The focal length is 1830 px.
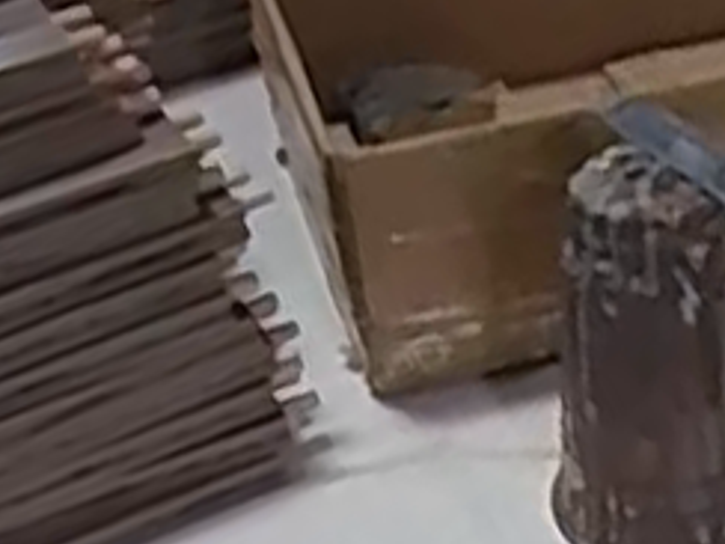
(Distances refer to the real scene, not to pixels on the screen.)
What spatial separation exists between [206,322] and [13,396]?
0.271 ft

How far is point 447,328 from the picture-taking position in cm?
80.2

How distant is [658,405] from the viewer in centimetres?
67.5

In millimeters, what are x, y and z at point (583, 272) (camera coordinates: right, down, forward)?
(81, 0, 665)

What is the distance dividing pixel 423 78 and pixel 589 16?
98mm

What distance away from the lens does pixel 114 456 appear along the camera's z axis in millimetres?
751

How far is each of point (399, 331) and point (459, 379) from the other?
44mm

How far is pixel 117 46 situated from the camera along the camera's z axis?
736mm

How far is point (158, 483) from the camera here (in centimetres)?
76.5

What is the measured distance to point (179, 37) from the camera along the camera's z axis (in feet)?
3.52

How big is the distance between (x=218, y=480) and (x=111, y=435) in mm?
54

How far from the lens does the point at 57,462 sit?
73.9 centimetres

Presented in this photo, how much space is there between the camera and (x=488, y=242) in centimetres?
78.2

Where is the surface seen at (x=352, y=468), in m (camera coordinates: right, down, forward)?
(-0.004, 0.085, 0.794)

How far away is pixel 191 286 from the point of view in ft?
2.43

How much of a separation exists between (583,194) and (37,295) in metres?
0.22

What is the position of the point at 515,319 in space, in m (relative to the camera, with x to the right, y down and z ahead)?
(0.068, 0.021, 0.806)

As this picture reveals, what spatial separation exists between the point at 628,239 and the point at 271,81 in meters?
0.37
